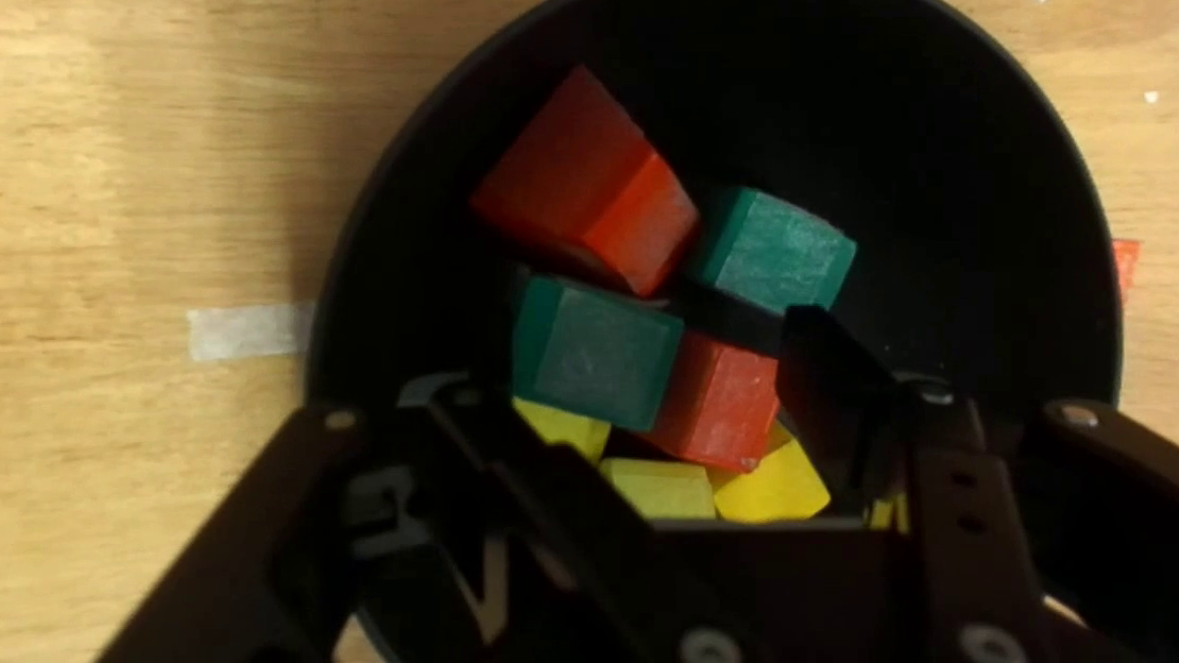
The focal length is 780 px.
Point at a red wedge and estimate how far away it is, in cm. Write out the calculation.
Location: (571, 165)
Edge pixels: (520, 132), (676, 258)
Span in the image = √((676 − 520)² + (258 − 132)²) = 201 px
Real span ≈ 4.4 cm
Depth = focal length × real span / span in the image = 780 × 4.4 / 201 = 17.1 cm
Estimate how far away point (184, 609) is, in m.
0.08
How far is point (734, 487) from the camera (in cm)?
19.1
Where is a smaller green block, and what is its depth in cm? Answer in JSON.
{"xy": [787, 254], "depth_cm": 17.5}
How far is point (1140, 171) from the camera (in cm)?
24.1
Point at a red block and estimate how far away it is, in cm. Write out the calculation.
Location: (730, 407)
Edge pixels: (697, 463), (737, 348)
Span in the image = √((737 − 697)² + (463 − 348)²) = 122 px
Real span ≈ 2.7 cm
Depth = focal length × real span / span in the image = 780 × 2.7 / 122 = 17.3 cm
